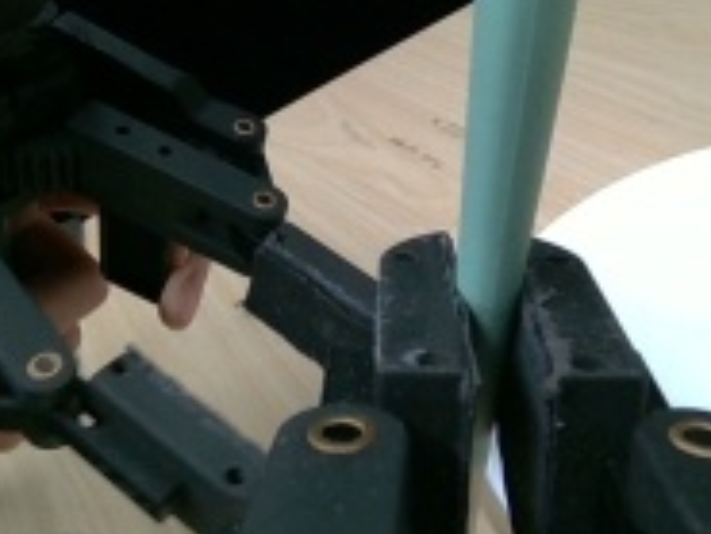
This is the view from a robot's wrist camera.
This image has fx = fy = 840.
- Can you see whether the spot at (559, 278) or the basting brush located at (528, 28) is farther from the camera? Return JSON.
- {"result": "spot at (559, 278)"}
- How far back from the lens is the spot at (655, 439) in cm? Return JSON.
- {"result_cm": 6.8}
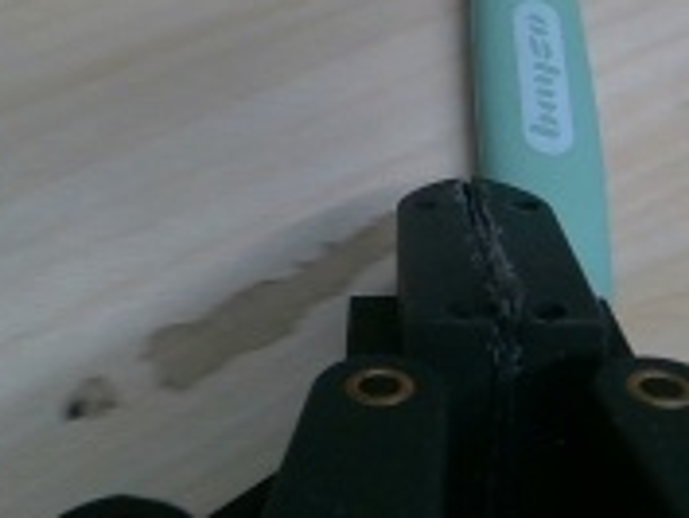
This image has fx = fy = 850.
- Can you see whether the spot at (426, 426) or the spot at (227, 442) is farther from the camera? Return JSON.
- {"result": "spot at (227, 442)"}
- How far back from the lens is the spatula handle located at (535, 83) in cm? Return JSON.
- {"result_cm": 12.1}
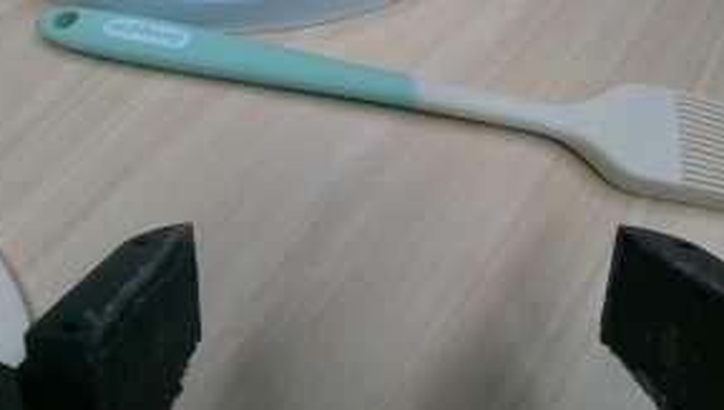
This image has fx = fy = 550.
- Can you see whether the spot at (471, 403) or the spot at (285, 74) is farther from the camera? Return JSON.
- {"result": "spot at (285, 74)"}
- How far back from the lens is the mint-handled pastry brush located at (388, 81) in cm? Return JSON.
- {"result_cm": 14.7}
